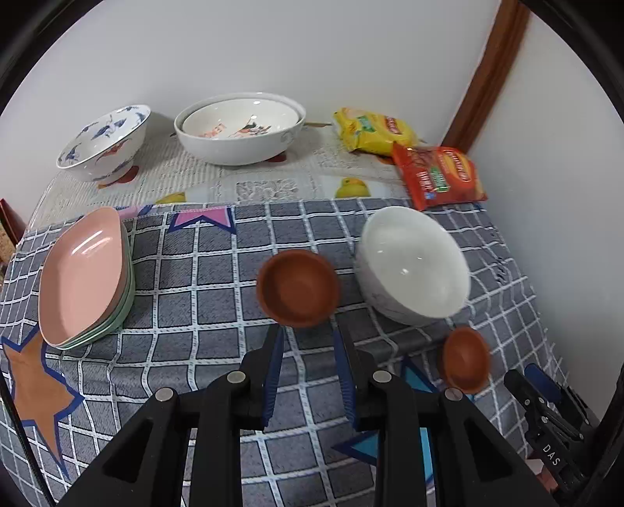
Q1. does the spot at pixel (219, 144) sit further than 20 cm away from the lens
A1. yep

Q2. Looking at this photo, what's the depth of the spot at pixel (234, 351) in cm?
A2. ~18.5 cm

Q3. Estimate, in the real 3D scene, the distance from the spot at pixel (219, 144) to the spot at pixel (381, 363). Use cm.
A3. ~29.6 cm

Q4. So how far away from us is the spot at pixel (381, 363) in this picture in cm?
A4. ~20.3 cm

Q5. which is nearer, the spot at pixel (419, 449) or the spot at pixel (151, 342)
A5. the spot at pixel (419, 449)

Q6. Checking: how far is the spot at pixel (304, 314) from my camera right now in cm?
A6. ~20.5 cm

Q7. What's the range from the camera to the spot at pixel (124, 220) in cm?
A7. ~22.6 cm

